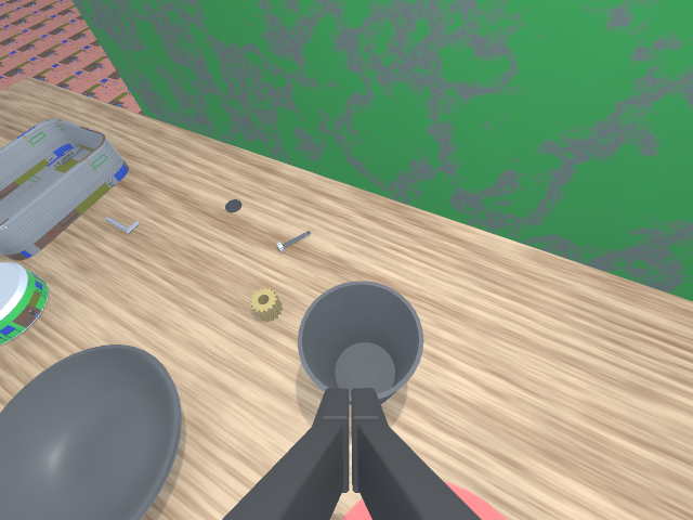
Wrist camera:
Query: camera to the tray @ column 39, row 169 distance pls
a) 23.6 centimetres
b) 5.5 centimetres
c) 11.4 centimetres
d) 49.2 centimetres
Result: d)
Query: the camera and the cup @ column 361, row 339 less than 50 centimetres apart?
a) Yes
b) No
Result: a)
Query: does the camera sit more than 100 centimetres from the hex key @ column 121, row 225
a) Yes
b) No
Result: b)
